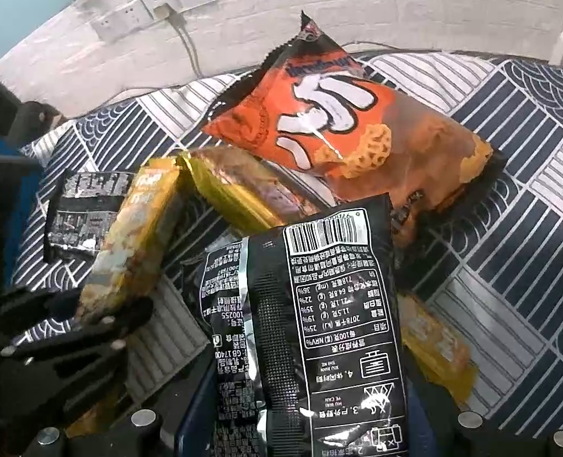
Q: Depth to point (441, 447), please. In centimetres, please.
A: 5.9 centimetres
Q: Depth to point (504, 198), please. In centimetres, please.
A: 18.7 centimetres
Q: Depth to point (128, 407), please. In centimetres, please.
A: 19.7 centimetres
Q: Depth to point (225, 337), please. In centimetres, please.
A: 10.3 centimetres
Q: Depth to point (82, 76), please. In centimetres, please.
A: 85.0 centimetres
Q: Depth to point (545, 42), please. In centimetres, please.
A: 54.0 centimetres
